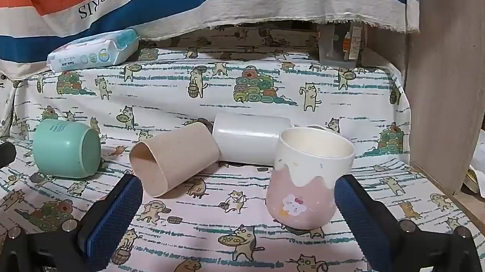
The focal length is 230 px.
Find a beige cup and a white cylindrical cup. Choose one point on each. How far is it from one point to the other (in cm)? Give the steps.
Beige cup: pixel (164, 160), depth: about 24.8 cm
White cylindrical cup: pixel (248, 139), depth: about 32.8 cm
Offset across the image: about 9.8 cm
Depth offset = 32.8 - 24.8 = 8.0 cm
Straight-line distance = sqrt(offset across the image^2 + depth offset^2) = sqrt(9.8^2 + 8.0^2) = 12.7 cm
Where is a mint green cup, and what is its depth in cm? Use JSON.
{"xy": [65, 148], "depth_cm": 25.0}
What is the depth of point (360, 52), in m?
0.394
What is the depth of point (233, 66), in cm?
39.1
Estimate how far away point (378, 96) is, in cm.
39.5
